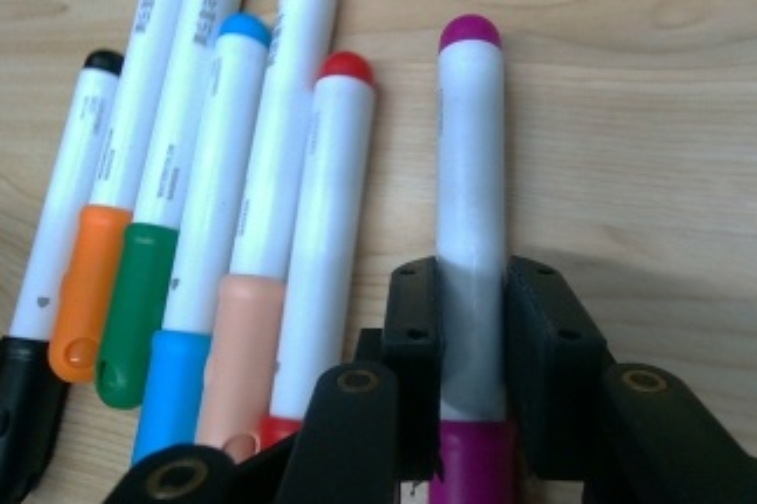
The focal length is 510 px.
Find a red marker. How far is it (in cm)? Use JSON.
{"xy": [324, 221], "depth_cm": 11.9}
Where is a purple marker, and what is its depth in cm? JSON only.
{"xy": [469, 176], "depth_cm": 9.6}
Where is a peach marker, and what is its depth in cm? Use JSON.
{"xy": [266, 200], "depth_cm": 12.3}
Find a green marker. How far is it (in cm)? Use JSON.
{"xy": [153, 176], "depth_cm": 13.5}
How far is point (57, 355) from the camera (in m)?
0.132
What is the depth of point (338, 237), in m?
0.119
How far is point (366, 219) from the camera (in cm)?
13.0
